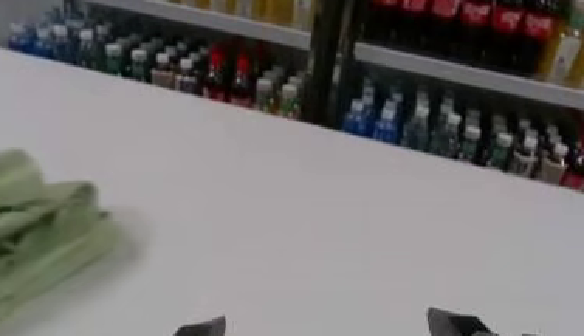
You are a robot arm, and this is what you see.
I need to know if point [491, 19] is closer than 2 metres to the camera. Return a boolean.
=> True
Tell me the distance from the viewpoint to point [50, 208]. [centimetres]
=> 37.0 centimetres
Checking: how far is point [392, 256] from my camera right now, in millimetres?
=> 409 millimetres
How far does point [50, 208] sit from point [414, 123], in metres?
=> 1.045 metres
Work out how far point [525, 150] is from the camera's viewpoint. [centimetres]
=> 124.1 centimetres
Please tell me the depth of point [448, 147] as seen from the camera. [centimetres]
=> 128.4 centimetres
